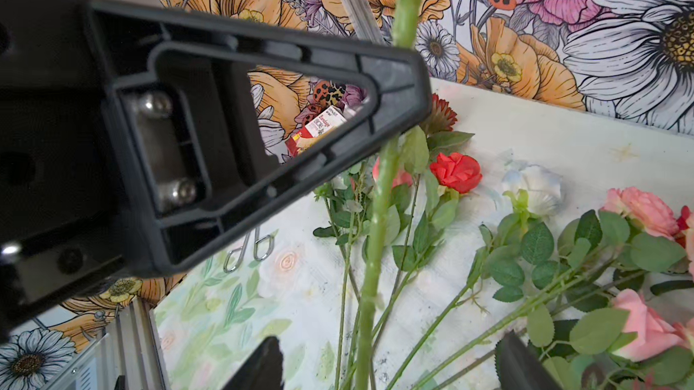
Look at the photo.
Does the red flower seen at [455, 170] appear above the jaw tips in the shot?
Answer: yes
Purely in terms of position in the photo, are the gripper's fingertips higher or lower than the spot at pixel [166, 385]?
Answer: higher
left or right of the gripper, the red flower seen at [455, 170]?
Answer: right
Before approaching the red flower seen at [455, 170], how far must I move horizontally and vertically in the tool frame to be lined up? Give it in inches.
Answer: right: 4; down: 6
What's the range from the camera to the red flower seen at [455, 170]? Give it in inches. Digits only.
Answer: 20
